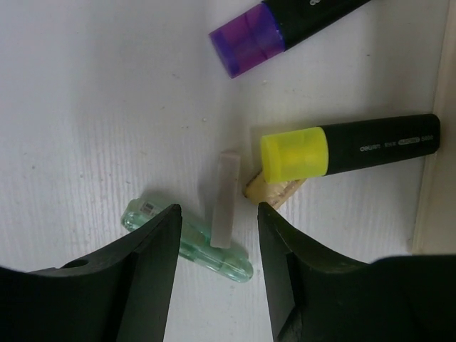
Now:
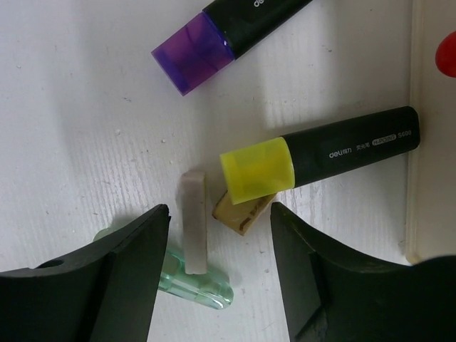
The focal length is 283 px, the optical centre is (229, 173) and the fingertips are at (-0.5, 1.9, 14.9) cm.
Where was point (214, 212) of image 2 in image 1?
[244, 191]
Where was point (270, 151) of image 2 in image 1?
[309, 138]
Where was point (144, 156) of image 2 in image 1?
[183, 132]
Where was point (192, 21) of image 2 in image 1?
[251, 9]
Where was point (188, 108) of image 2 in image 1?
[231, 91]
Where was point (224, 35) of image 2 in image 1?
[279, 26]
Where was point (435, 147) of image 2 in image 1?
[453, 152]
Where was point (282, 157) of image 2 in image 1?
[319, 145]
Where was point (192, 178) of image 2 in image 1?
[230, 156]
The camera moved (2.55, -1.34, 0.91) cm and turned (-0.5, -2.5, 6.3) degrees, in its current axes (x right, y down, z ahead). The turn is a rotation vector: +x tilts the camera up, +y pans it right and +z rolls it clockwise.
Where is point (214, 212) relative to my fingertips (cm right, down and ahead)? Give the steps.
In image 1: (244, 191)
Lens distortion: small
Corrected for the turn = (244, 191) rotated by (0.5, 2.5, -6.3) degrees = (258, 186)
Shift in x = 258 - 214 = 44 px
Pixels from centre = 258 - 229 = 29 px
Depth = (focal length * move right - pixels from centre * move ahead) / shift = (283 * 2.55 - 29 * 0.91) / 44 = (721.65 - 26.39) / 44 = 695.26 / 44 = 15.8 cm
Right of the camera = (x - centre x) * depth / focal length = (214 - 229) * 15.8 / 283 = -0.8 cm
Down from the camera = (y - centre y) * depth / focal length = (212 - 173) * 15.8 / 283 = 2.2 cm
From the fingertips = (right, down, depth) - fingertips = (-0.8, 2.2, 15.8) - (-0.5, 1.9, 14.9) = (-0.3, 0.3, 0.9) cm
Would the fingertips close on that exact spot? yes
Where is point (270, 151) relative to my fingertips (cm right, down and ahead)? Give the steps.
In image 1: (309, 138)
Lens distortion: small
Corrected for the turn = (309, 138) rotated by (0.5, 2.5, -6.3) degrees = (318, 126)
Shift in x = 318 - 270 = 48 px
Pixels from centre = 318 - 229 = 89 px
Depth = (focal length * move right - pixels from centre * move ahead) / shift = (283 * 2.55 - 89 * 0.91) / 48 = (721.65 - 80.99) / 48 = 640.66 / 48 = 13.3 cm
Right of the camera = (x - centre x) * depth / focal length = (270 - 229) * 13.3 / 283 = 1.9 cm
Down from the camera = (y - centre y) * depth / focal length = (151 - 173) * 13.3 / 283 = -1.0 cm
From the fingertips = (right, down, depth) - fingertips = (1.9, -1.0, 13.3) - (-0.5, 1.9, 14.9) = (2.4, -2.9, -1.6) cm
Would the fingertips close on that exact spot? no
